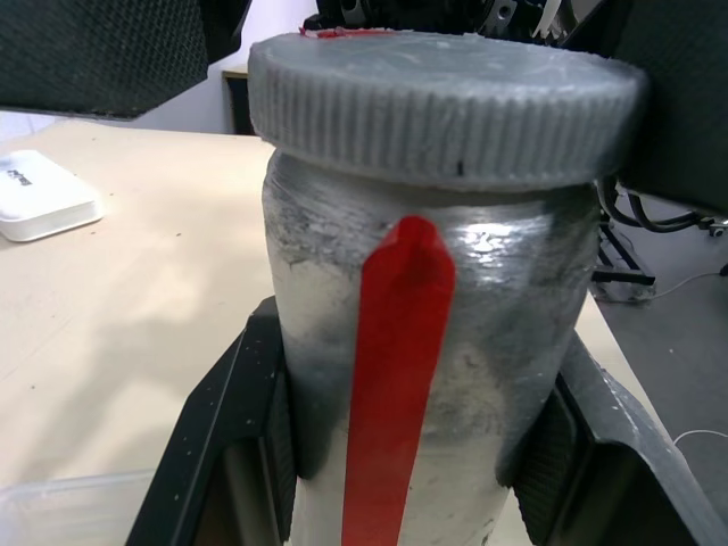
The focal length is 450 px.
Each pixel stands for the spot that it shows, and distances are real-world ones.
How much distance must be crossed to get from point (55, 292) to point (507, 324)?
0.385 m

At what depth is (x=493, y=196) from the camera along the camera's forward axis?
0.053 meters

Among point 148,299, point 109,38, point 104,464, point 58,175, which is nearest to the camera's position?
point 109,38

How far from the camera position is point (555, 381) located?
0.066m

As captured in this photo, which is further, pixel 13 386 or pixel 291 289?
pixel 13 386

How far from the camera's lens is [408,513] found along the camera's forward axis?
69 mm

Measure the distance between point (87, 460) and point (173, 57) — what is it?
23.2 cm

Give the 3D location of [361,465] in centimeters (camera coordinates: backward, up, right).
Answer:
(-6.5, -2.8, 0.0)

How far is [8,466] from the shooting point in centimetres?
21.9

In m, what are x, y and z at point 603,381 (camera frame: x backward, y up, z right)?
(-0.064, -0.015, 0.034)

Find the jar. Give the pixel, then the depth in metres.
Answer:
[428, 375], 0.057 metres

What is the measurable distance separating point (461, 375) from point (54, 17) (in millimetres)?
67

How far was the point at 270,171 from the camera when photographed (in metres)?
0.063

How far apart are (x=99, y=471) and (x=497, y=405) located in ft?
0.754

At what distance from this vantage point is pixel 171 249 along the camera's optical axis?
15.78 inches

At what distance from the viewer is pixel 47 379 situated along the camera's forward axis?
270 mm

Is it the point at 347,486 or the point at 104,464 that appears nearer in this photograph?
the point at 347,486

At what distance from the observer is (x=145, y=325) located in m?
0.313
